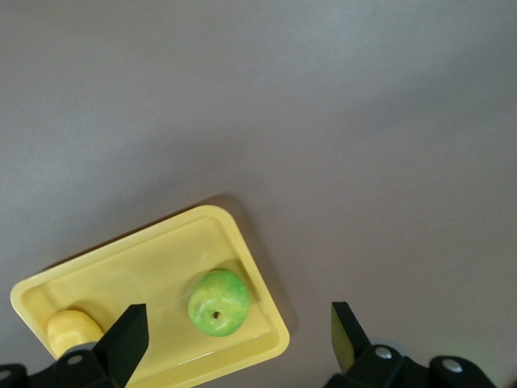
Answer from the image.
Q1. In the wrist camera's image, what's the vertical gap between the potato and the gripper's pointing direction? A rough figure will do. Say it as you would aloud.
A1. Fifteen centimetres down.

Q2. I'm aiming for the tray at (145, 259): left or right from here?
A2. Left.

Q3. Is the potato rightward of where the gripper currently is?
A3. No.

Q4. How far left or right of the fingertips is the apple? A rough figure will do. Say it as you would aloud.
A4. Four centimetres left.

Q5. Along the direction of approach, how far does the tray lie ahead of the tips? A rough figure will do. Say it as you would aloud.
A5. Twenty-seven centimetres.

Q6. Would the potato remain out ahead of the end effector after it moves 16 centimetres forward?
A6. Yes.

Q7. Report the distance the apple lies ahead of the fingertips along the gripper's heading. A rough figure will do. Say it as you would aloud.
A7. Twenty-one centimetres.

